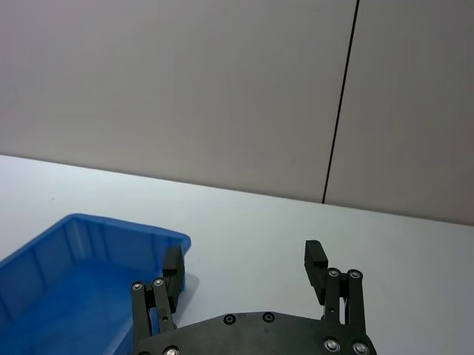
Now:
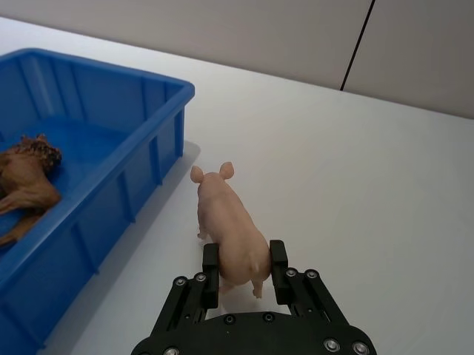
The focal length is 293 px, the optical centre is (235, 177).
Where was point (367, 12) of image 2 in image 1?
[331, 145]
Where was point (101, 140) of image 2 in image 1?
[121, 279]
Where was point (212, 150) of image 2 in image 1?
[209, 280]
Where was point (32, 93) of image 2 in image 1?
[70, 246]
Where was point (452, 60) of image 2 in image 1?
[409, 175]
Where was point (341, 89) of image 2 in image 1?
[323, 201]
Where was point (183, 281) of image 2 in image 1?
out of view
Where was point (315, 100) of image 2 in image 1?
[298, 217]
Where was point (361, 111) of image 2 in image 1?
[338, 224]
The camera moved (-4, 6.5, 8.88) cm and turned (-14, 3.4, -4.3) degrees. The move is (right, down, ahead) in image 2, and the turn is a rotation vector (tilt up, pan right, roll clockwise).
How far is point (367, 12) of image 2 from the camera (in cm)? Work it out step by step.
Match in image 1: (331, 145)
Lens distortion: small
With the camera's turn undone = (331, 145) rotated by (14, -3.4, 4.3) degrees = (322, 78)
Parallax in y = 78 - 12 = 66 px
Pixels from centre = 78 - 177 = -99 px
Depth = (focal length · move down - pixels from centre · move ahead) / parallax = (293 · 6.5 - (-99) · 8.88) / 66 = (1904.5 - (-879.12)) / 66 = 2783.62 / 66 = 42.2 cm
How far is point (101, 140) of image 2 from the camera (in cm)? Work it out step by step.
Match in image 1: (121, 279)
Lens distortion: small
With the camera's turn undone = (121, 279) rotated by (14, -3.4, 4.3) degrees = (102, 196)
Parallax in y = 196 - 140 = 56 px
Pixels from centre = 196 - 177 = 19 px
Depth = (focal length · move down - pixels from centre · move ahead) / parallax = (293 · 6.5 - 19 · 8.88) / 56 = (1904.5 - 168.72) / 56 = 1735.78 / 56 = 31.0 cm
